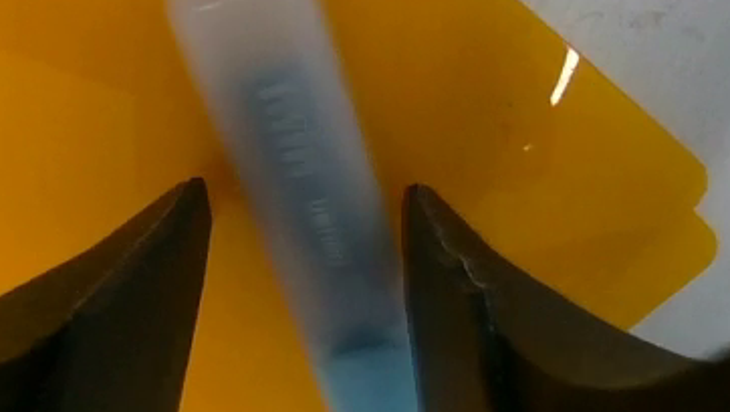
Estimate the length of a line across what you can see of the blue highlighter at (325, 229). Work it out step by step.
Actual size ~ 2.2 cm
Opposite edges: (271, 251), (382, 208)
Size in pixels = sqrt((382 - 271)**2 + (251 - 208)**2) = 119 px
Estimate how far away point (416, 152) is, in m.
0.147
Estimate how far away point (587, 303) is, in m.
0.160
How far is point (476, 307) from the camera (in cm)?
8.5
